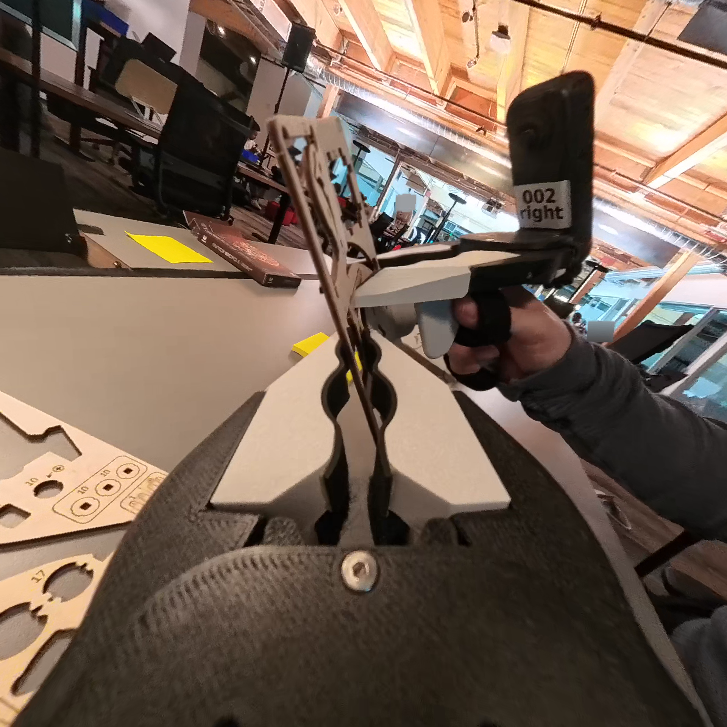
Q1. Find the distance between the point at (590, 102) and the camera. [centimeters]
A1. 16.6cm

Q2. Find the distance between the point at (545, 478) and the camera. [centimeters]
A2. 7.0cm

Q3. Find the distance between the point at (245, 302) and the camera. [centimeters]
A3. 40.1cm

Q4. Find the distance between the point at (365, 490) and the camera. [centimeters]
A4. 22.4cm

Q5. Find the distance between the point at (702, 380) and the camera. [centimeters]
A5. 493.0cm

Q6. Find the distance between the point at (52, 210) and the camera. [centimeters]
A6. 32.7cm

